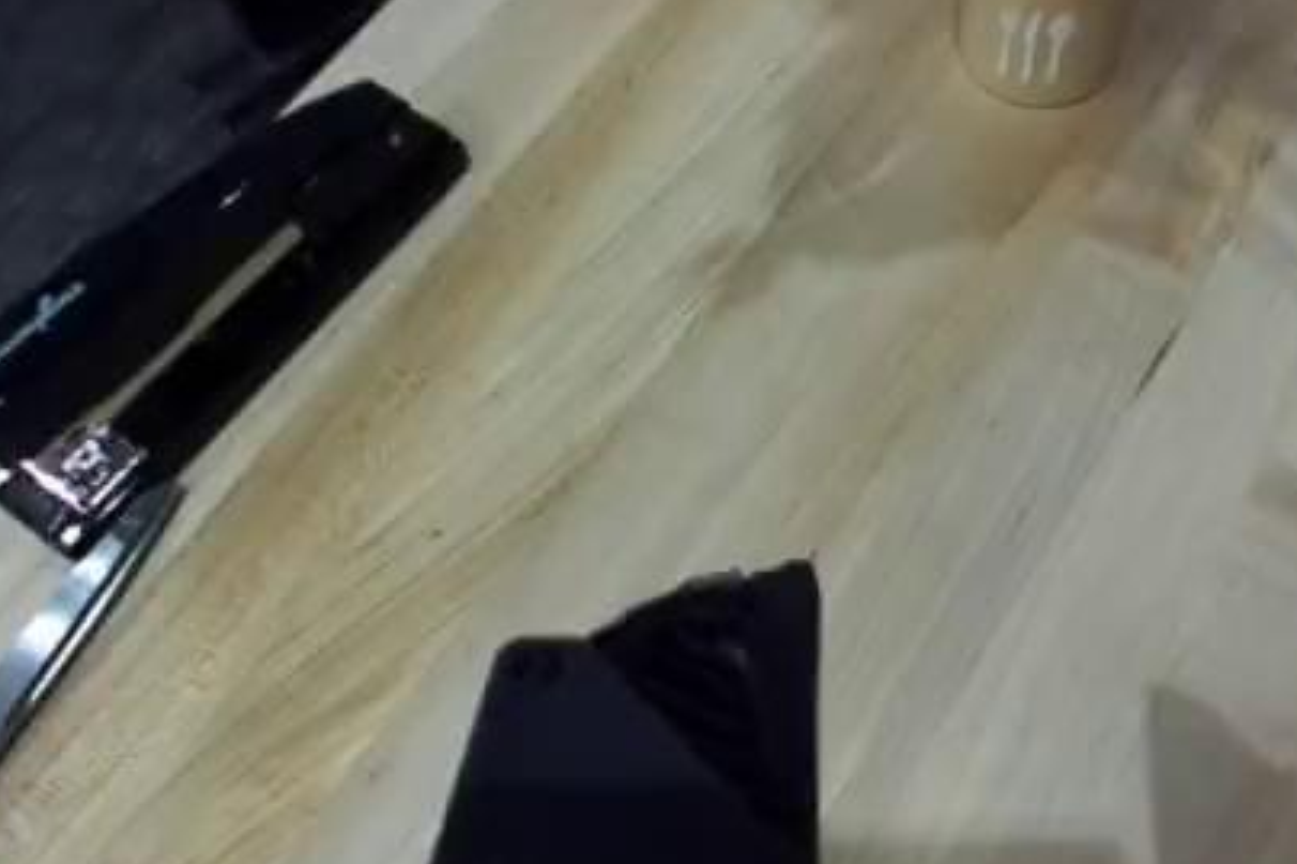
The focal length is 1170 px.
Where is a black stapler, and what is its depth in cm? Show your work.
Location: (101, 380)
Endpoints: (138, 216), (270, 373)
Apparent size = sqrt((270 - 138)^2 + (373 - 216)^2) = 205 px
Actual size: about 6.1 cm
Distance = focal length * actual size / apparent size = 1170 * 6.1 / 205 = 34.8 cm
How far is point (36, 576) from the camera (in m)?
0.358
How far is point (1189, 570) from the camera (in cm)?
35.2
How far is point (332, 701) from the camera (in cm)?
34.3
